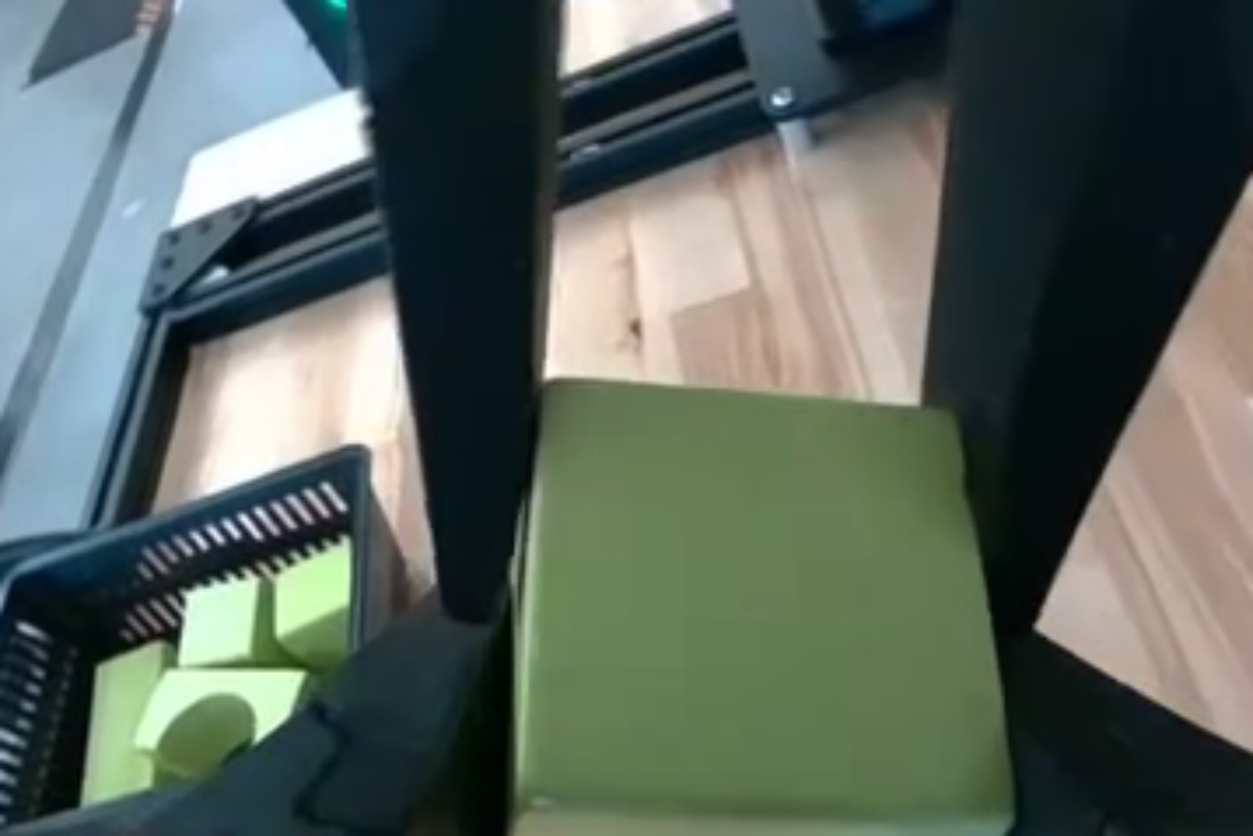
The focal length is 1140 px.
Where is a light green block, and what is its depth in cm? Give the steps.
Position in the image: (761, 711)
Edge pixels: (520, 624), (992, 651)
Size in the image = √((992 − 520)² + (651 − 624)²) = 473 px
Real size ≈ 3.2 cm
Depth = focal length × real size / size in the image = 1140 × 3.2 / 473 = 7.7 cm
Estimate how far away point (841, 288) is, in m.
0.417
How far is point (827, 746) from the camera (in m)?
0.072
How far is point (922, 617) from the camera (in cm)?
7.7
